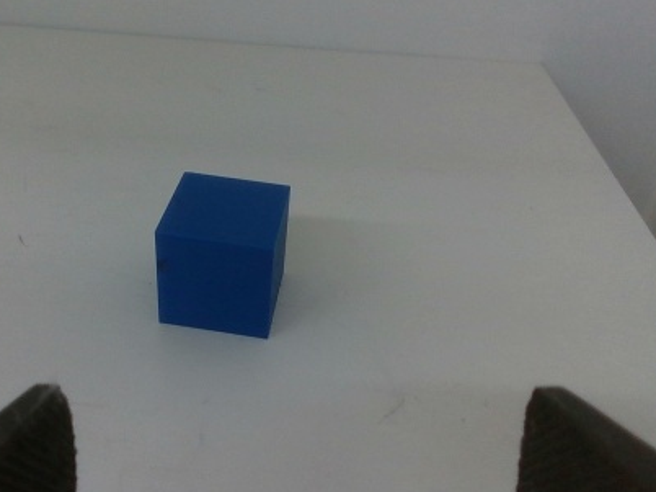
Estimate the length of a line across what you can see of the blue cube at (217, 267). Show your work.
True size ~ 6.8 cm
Edge pixels: (209, 328), (229, 178)
Size in the image = sqrt((229 - 209)**2 + (328 - 178)**2) = 151 px
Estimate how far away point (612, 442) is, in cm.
9.5
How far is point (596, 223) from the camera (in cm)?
41.4
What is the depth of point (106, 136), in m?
0.473
